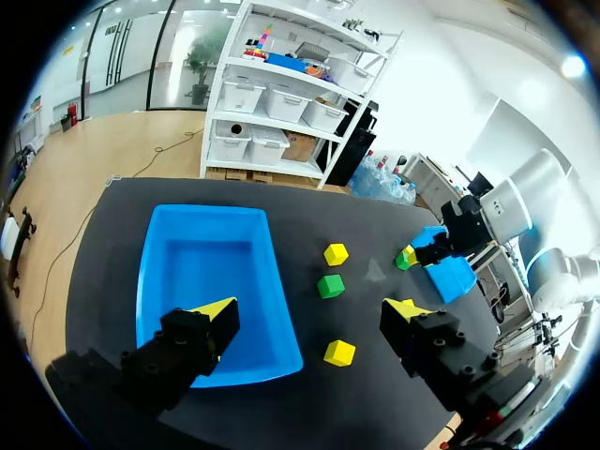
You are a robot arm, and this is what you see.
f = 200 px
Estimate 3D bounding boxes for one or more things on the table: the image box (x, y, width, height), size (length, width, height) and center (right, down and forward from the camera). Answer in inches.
- yellow cube: [323, 339, 32, 28], [1.4, 1.2, 1.2], [2.1, 7.3, 9.2] in
- green cube: [318, 275, 27, 24], [1.3, 1.2, 1.2], [1.9, 4.1, 12.3] in
- yellow cube: [323, 244, 26, 22], [1.3, 1.2, 1.1], [2.6, 2.3, 14.4] in

